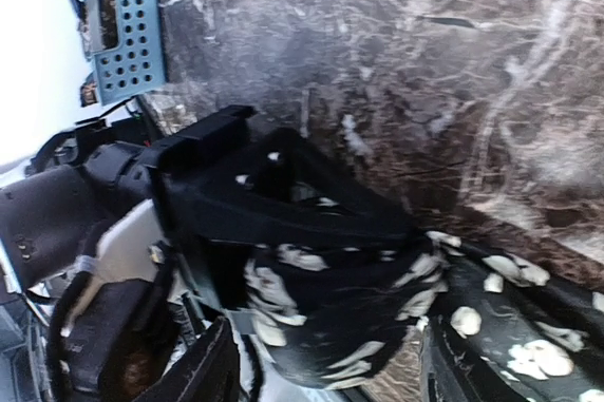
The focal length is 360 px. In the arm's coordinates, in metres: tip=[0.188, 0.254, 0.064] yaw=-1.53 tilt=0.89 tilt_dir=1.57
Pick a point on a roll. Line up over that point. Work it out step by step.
Roll: pixel (348, 305)
Where the gripper would land: (449, 252)
Error right in the picture ≈ -0.003 m
Error up in the picture ≈ 0.004 m
Picture right, in the arm's axes = (cos(yaw), sin(yaw)) = (cos(-1.53), sin(-1.53)) = (0.041, -0.999)
Picture up, in the arm's axes = (-sin(yaw), cos(yaw)) = (0.999, 0.041)
Move = error right × picture right + error up × picture up = -0.003 × (0.041, -0.999) + 0.004 × (0.999, 0.041) = (0.004, 0.003) m
Goal = tip + move = (0.188, 0.254) + (0.004, 0.003) = (0.192, 0.257) m
Length of the move = √(0.004² + 0.003²) = 0.005 m
Lined up before the move (within 0.02 m)? 0.005 < 0.02, so yes
